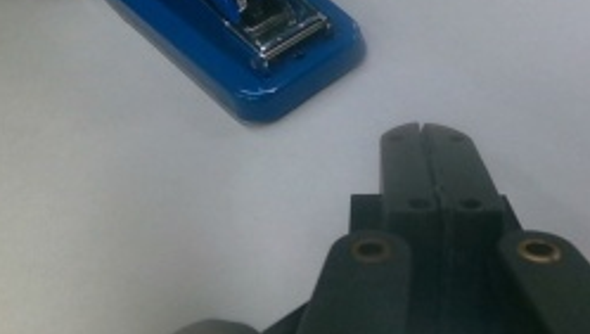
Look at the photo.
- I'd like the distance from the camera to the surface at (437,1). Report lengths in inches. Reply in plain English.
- Seen from the camera, the surface at (437,1) lies at a depth of 7 in.
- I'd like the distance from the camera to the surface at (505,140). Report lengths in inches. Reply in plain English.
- Seen from the camera, the surface at (505,140) lies at a depth of 6 in.
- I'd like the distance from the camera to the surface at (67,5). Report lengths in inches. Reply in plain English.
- Seen from the camera, the surface at (67,5) lies at a depth of 8 in.
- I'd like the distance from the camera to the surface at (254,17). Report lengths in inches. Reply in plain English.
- Seen from the camera, the surface at (254,17) lies at a depth of 6 in.
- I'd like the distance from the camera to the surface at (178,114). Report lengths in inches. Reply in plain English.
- Seen from the camera, the surface at (178,114) lies at a depth of 7 in.
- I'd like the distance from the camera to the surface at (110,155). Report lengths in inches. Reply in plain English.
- Seen from the camera, the surface at (110,155) lies at a depth of 6 in.
